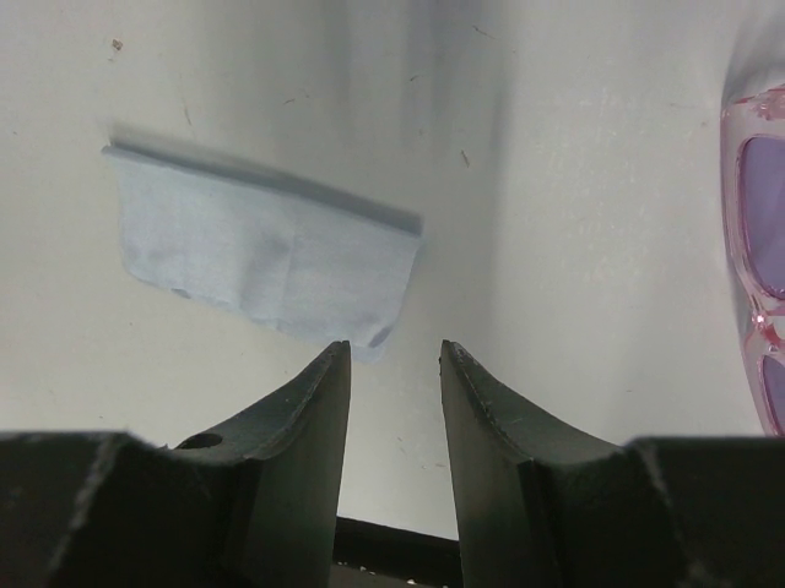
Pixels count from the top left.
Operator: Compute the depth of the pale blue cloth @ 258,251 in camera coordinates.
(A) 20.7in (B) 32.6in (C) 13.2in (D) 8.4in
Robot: D
